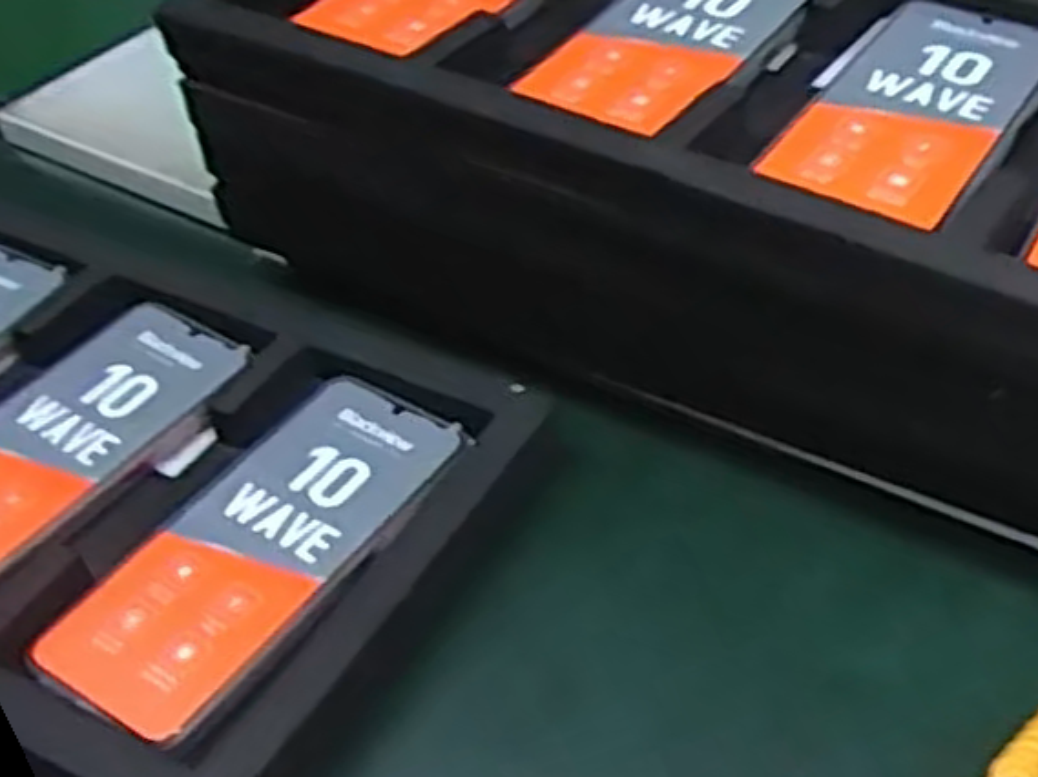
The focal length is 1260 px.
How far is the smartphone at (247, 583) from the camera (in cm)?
50.0
